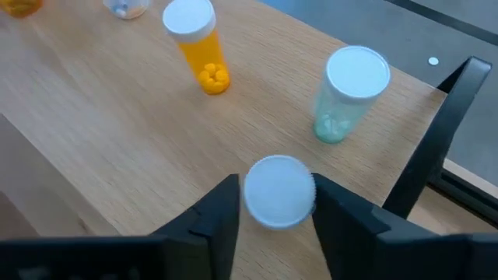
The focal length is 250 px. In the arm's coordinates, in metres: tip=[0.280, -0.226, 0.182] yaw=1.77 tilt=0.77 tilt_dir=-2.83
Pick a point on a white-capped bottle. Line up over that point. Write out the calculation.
White-capped bottle: at (278, 190)
Spot straight below the gripper: (277, 183)
Offset right in the picture: about 0.001 m
Offset up in the picture: about -0.007 m
Picture right, in the arm's axes = (cos(yaw), sin(yaw)) = (cos(1.77), sin(1.77)) = (-0.198, 0.980)
Picture up, in the arm's axes = (-sin(yaw), cos(yaw)) = (-0.980, -0.198)
Move = offset right * picture right + offset up * picture up = 0.001 * (-0.198, 0.980) + (-0.007) * (-0.980, -0.198) = (0.007, 0.002) m
Goal = tip + move = (0.280, -0.226) + (0.007, 0.002) = (0.287, -0.224) m
Distance to move = sqrt(0.007^2 + 0.002^2) = 0.007 m
Already lined up (within 0.02 m)? 0.007 < 0.02, so yes
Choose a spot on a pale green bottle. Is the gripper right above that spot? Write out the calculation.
Pale green bottle: at (348, 97)
Spot straight below the gripper: (277, 183)
Offset right in the picture: about 0.030 m
Offset up in the picture: about 0.032 m
Picture right, in the arm's axes = (cos(yaw), sin(yaw)) = (cos(1.77), sin(1.77)) = (-0.198, 0.980)
Picture up, in the arm's axes = (-sin(yaw), cos(yaw)) = (-0.980, -0.198)
Move = offset right * picture right + offset up * picture up = 0.030 * (-0.198, 0.980) + 0.032 * (-0.980, -0.198) = (-0.037, 0.023) m
Goal = tip + move = (0.280, -0.226) + (-0.037, 0.023) = (0.243, -0.203) m
Distance to move = sqrt((-0.037)^2 + 0.023^2) = 0.044 m
Lined up (within 0.02 m)? 0.044 >= 0.02, so no
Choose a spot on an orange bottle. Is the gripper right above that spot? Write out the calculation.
Orange bottle: at (196, 47)
Spot straight below the gripper: (277, 183)
Offset right in the picture: about -0.041 m
Offset up in the picture: about 0.071 m
Picture right, in the arm's axes = (cos(yaw), sin(yaw)) = (cos(1.77), sin(1.77)) = (-0.198, 0.980)
Picture up, in the arm's axes = (-sin(yaw), cos(yaw)) = (-0.980, -0.198)
Move = offset right * picture right + offset up * picture up = -0.041 * (-0.198, 0.980) + 0.071 * (-0.980, -0.198) = (-0.061, -0.054) m
Goal = tip + move = (0.280, -0.226) + (-0.061, -0.054) = (0.219, -0.280) m
Distance to move = sqrt((-0.061)^2 + (-0.054)^2) = 0.081 m
Lined up (within 0.02 m)? 0.081 >= 0.02, so no
